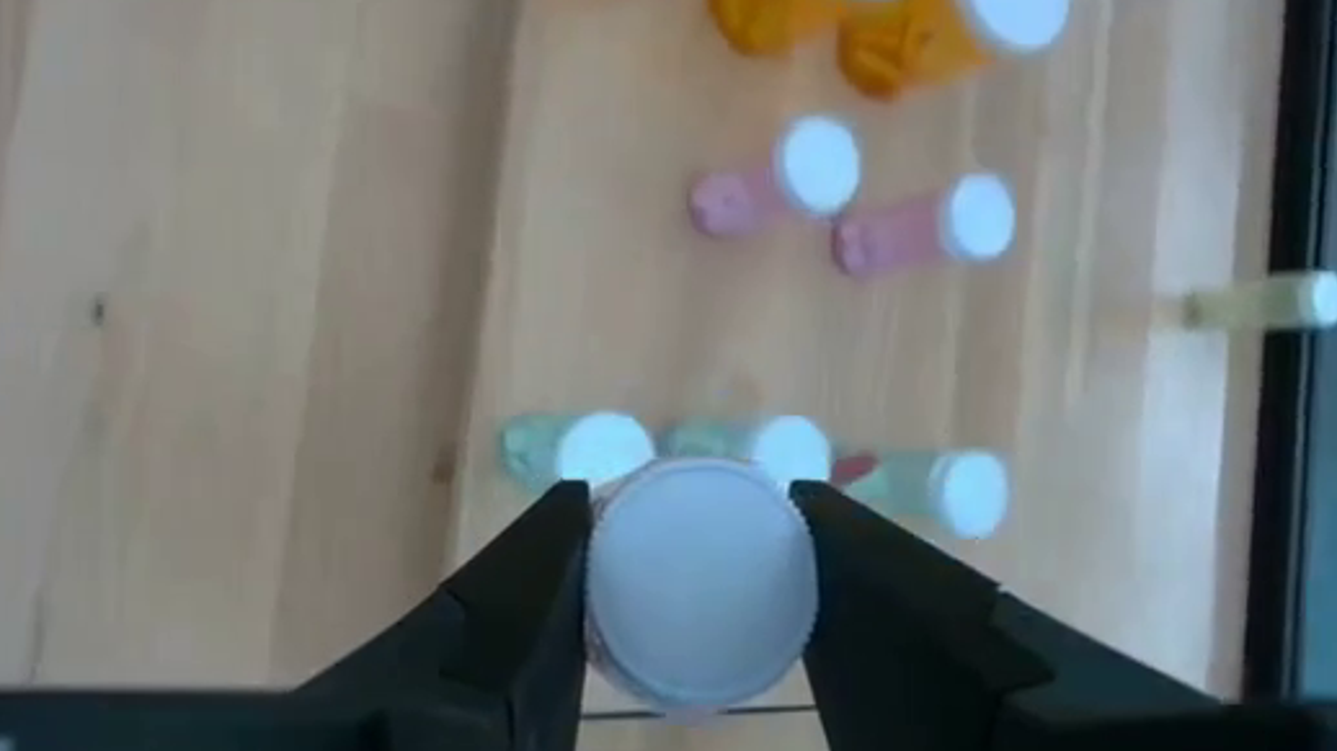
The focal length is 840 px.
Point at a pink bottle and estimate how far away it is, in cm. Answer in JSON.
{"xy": [951, 225], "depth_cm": 25.8}
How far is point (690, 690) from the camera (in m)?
0.088
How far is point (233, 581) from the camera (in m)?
0.273
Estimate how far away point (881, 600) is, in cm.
7.5
